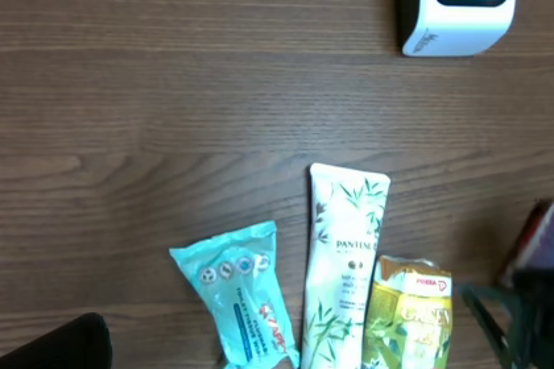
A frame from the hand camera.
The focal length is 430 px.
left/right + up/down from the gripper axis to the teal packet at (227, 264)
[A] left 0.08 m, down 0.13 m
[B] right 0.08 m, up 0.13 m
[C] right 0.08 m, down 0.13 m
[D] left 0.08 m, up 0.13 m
A
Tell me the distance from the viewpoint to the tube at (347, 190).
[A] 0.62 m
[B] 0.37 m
B
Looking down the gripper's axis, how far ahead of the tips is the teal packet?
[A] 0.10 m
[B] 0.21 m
B
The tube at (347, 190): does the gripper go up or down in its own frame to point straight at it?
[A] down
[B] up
A
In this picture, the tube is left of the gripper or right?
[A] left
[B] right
B
